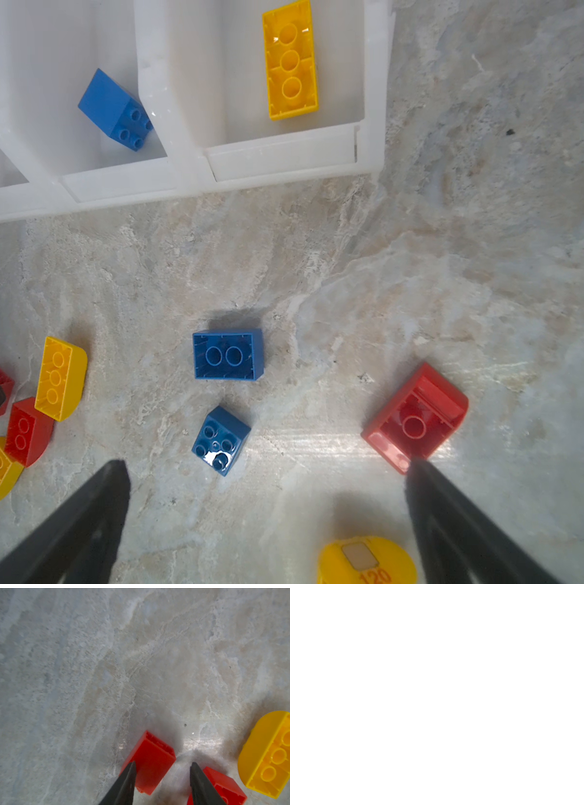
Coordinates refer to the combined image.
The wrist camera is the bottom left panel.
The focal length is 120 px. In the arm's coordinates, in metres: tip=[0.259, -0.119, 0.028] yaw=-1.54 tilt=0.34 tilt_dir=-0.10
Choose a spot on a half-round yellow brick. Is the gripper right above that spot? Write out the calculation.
Half-round yellow brick: at (274, 757)
Going straight down, the gripper lands at: (161, 765)
Offset right in the picture: about 0.092 m
Offset up in the picture: about 0.005 m
Picture right, in the arm's axes = (cos(yaw), sin(yaw)) = (cos(-1.54), sin(-1.54)) = (0.031, -1.000)
Picture up, in the arm's axes = (-sin(yaw), cos(yaw)) = (1.000, 0.031)
Move = offset right * picture right + offset up * picture up = 0.092 * (0.031, -1.000) + 0.005 * (1.000, 0.031) = (0.008, -0.092) m
New position = tip + move = (0.259, -0.119) + (0.008, -0.092) = (0.267, -0.211) m
Distance to move = sqrt(0.008^2 + (-0.092)^2) = 0.092 m
Lined up (within 0.02 m)? 0.092 >= 0.02, so no
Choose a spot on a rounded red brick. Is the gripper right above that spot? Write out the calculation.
Rounded red brick: at (223, 785)
Going straight down, the gripper lands at: (161, 765)
Offset right in the picture: about 0.049 m
Offset up in the picture: about -0.014 m
Picture right, in the arm's axes = (cos(yaw), sin(yaw)) = (cos(-1.54), sin(-1.54)) = (0.031, -1.000)
Picture up, in the arm's axes = (-sin(yaw), cos(yaw)) = (1.000, 0.031)
Move = offset right * picture right + offset up * picture up = 0.049 * (0.031, -1.000) + (-0.014) * (1.000, 0.031) = (-0.012, -0.049) m
New position = tip + move = (0.259, -0.119) + (-0.012, -0.049) = (0.247, -0.168) m
Distance to move = sqrt((-0.012)^2 + (-0.049)^2) = 0.050 m
Lined up (within 0.02 m)? 0.050 >= 0.02, so no
